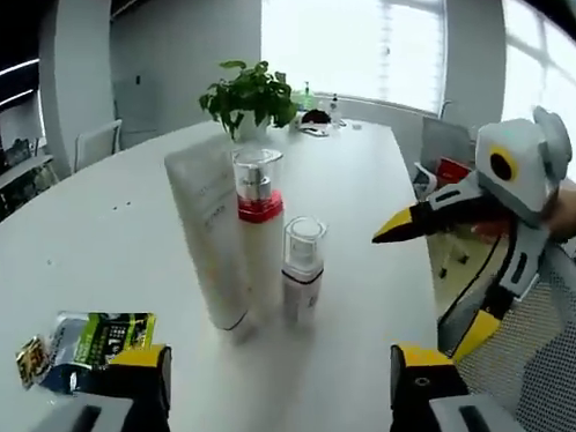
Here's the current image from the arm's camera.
Question: How far does the camera sit from the short white spray bottle @ (303,267) (millimeters)? A rough figure will do. Return JSON.
Answer: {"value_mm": 180}

Question: If I'm looking through this camera, how far away is the smooth white round counter @ (74,262) (millimeters)? A rough figure will do. Return JSON.
Answer: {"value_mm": 290}

Question: For this image, determine the depth of the spot at pixel (370,257). Measure in millimeters. A rough figure will do. Return JSON.
Answer: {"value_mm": 343}

Question: The tall white tube @ (209,235) is how far from the camera (millimeters)? A rough figure will do. Return JSON.
Answer: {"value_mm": 147}

Question: Taking the red collar @ (257,210) as the reference, how far behind it is the spot at pixel (455,317) in depth (millimeters)? A rough figure will do. Return JSON.
Answer: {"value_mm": 33}

Question: how about the spot at pixel (384,355), is it farther than 500 mm from the camera
Return JSON.
Answer: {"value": false}

Question: How far is the spot at pixel (248,299) away from the leafy potted plant @ (246,97) (millimeters)? A rough figure will do. Return JSON.
Answer: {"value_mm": 771}

Question: Find the depth of the leafy potted plant @ (246,97). Measure in millimeters. A rough figure will do. Return JSON.
Answer: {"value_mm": 790}

